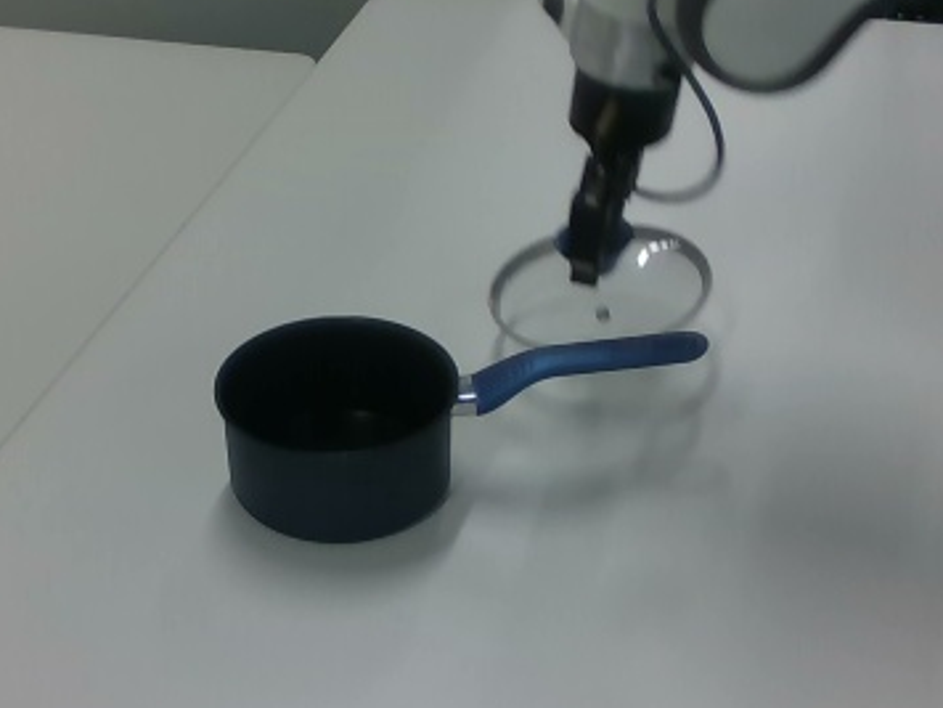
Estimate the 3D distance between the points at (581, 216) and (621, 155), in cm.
5.1
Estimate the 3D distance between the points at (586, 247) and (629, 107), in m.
0.11
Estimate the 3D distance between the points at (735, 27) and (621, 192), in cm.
23.4
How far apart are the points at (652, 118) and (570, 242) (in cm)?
10.7
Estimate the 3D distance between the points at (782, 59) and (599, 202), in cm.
20.6
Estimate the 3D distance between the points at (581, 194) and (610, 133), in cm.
4.6
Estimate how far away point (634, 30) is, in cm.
106.1
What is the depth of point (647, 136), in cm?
112.5
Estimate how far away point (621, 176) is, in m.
1.16
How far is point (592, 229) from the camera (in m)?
1.15
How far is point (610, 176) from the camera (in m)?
1.14
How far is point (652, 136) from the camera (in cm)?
112.8
